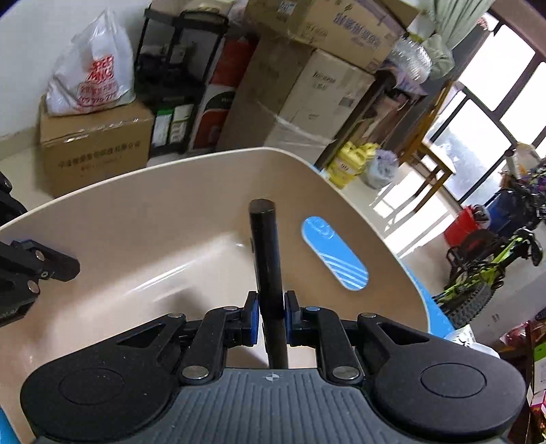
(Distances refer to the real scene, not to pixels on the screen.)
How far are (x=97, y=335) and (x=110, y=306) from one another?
0.095 ft

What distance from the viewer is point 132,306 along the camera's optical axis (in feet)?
0.64

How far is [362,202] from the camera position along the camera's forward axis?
4.684 feet

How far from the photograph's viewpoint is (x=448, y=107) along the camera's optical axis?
1.98 m

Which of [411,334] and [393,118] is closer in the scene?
[411,334]

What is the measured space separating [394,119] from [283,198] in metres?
1.59

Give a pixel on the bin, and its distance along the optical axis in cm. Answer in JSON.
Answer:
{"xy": [170, 218], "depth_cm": 18.9}

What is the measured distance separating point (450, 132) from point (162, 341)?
3151 mm

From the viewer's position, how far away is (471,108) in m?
1.84

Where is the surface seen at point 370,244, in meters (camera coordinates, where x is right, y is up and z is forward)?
(0.083, -0.003, 0.206)

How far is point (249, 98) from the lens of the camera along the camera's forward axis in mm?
808

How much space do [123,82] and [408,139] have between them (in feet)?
5.95

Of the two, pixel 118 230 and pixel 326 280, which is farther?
pixel 326 280

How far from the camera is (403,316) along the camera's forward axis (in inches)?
7.37

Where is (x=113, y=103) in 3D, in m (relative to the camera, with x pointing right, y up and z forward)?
(-0.543, 0.474, 0.660)

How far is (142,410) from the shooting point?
4.0cm

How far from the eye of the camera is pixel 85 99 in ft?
1.84

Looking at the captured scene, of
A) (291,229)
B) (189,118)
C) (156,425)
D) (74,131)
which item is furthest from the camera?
(189,118)
